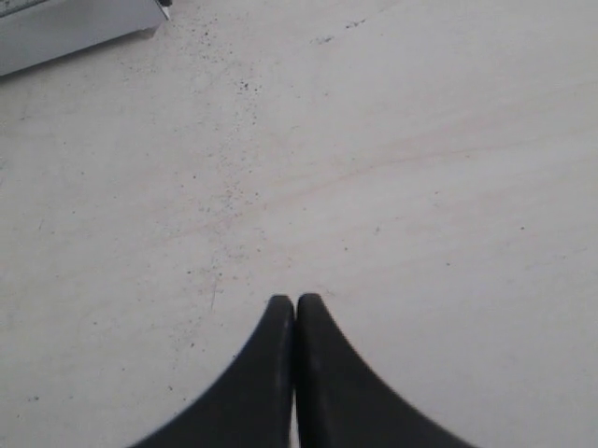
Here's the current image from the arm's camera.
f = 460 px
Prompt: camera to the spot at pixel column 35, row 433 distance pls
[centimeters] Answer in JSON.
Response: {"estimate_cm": 19.0}

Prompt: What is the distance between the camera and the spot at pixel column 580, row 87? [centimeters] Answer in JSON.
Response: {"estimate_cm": 19.2}

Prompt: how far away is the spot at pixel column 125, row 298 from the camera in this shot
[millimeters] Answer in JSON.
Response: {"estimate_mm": 201}

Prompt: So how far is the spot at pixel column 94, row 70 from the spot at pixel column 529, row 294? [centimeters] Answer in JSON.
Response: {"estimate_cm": 22.8}

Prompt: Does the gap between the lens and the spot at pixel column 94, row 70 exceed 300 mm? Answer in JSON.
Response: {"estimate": false}

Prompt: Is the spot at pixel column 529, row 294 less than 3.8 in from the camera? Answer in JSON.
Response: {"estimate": false}

